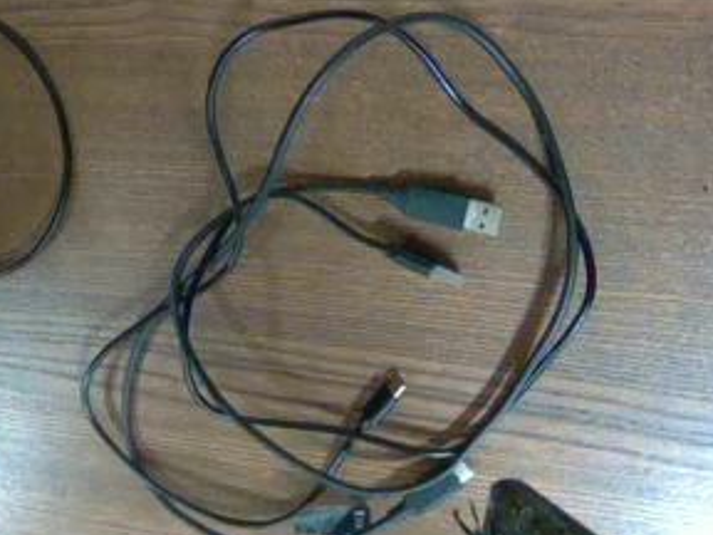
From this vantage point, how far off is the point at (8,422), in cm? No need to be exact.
Roughly 38 centimeters from the viewpoint.
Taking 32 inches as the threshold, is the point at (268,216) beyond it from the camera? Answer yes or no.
no
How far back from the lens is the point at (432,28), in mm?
Approximately 321 millimeters.
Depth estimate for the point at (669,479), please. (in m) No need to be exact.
About 0.35 meters from the camera.
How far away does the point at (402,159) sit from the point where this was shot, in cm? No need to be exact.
Estimated at 33 centimeters.
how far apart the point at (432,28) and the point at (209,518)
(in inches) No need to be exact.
Looks like 10 inches.
